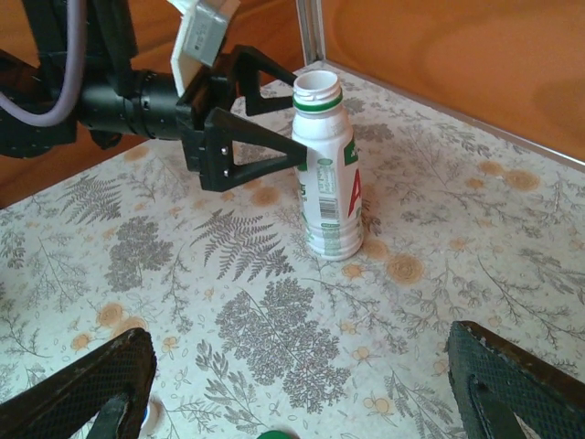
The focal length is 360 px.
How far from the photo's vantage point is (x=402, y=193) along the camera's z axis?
1.505 ft

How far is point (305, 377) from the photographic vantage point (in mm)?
321

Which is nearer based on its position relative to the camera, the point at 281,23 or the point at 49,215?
the point at 49,215

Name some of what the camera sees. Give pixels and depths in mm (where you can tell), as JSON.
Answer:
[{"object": "green cap", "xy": [273, 435]}, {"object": "white bottle", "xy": [329, 183], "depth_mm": 318}, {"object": "floral mat", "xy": [273, 329], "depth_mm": 358}]

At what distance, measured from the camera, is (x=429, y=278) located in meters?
0.37

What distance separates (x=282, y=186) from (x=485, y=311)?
29.6cm

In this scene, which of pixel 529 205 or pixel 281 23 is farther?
pixel 281 23

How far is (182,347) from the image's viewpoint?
361 mm

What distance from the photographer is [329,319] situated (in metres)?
0.35

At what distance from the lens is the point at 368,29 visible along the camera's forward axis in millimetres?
673

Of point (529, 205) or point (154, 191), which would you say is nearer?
point (529, 205)

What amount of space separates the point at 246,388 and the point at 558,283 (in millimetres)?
315

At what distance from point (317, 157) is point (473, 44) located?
1.274 ft

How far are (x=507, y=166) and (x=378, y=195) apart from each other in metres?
0.17

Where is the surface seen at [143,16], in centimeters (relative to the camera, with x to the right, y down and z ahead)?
(-26.0, -35.8, 61.0)

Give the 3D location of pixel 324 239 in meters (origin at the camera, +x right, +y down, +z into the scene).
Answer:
(0.032, 0.017, 0.372)

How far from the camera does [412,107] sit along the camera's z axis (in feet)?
1.95

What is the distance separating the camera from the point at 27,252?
0.50m
